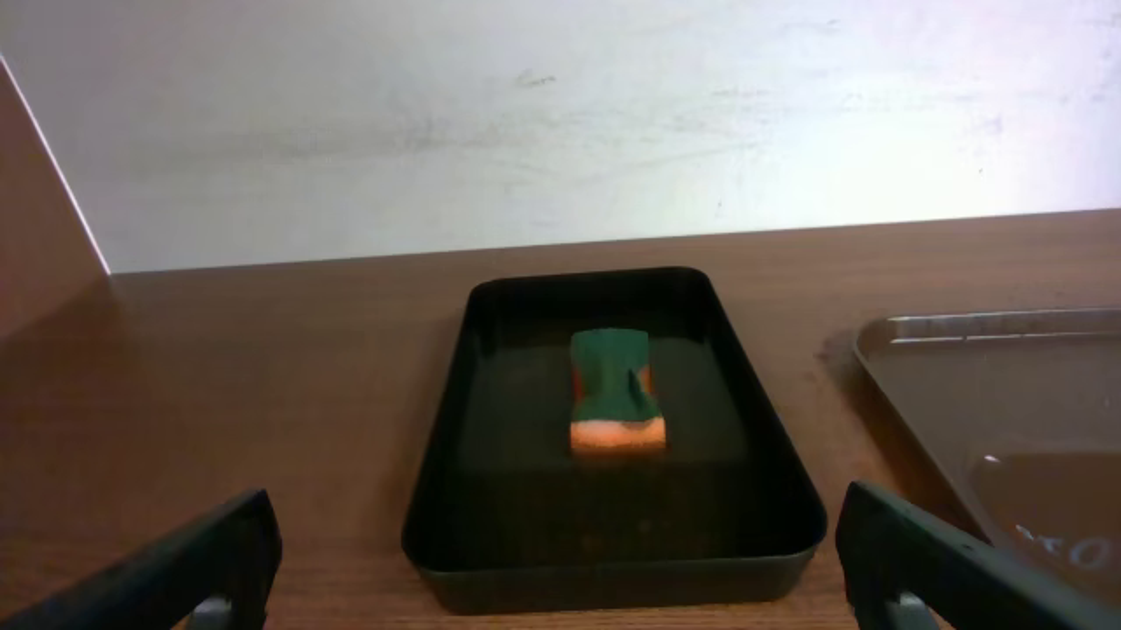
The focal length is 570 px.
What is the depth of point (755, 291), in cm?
50.2
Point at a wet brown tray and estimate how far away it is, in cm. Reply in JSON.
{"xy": [999, 382], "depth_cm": 36.9}
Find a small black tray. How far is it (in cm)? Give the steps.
Position in the image: (547, 531)
Edge pixels: (428, 447), (784, 431)
Size in pixels = √((784 − 428)² + (447 − 431)²) = 356 px
Actual size ≈ 19.0 cm
Depth = focal length × actual size ÷ size in pixels = 570 × 19.0 ÷ 356 = 30.4 cm
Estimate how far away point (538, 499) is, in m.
0.31
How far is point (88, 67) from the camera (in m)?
0.54
